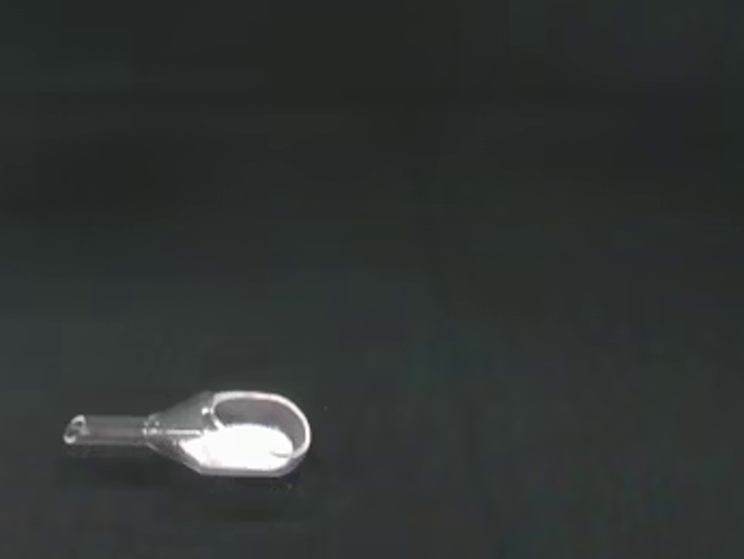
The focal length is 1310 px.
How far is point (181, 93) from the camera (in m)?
0.770
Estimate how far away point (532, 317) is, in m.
0.654
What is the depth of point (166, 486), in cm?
56.4
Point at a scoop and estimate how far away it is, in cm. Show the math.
Location: (218, 433)
Endpoints: (65, 434), (310, 434)
Size in the image = 310 − 65 = 245 px
Real size ≈ 10.8 cm
Distance = focal length × real size ÷ size in the image = 1310 × 10.8 ÷ 245 = 57.7 cm
